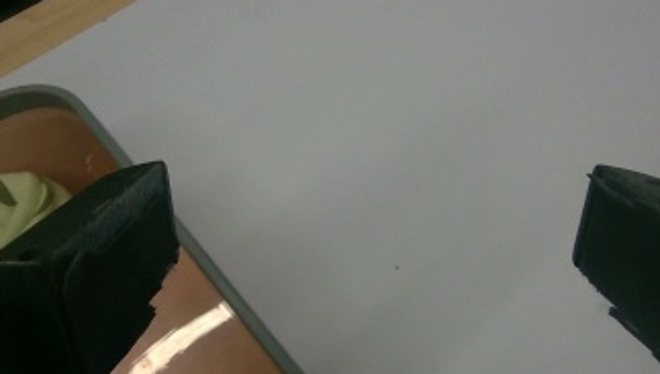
* **the spot at x=520, y=9 depth:** 34.9 cm
* **depth reading for the spot at x=139, y=66:** 35.7 cm
* **the spot at x=546, y=56 distance to camera:** 31.9 cm
* **the spot at x=376, y=68 camera range:** 32.9 cm
* **estimated depth of the spot at x=542, y=101:** 29.6 cm
* **the spot at x=268, y=168 depth from viewpoint:** 28.9 cm
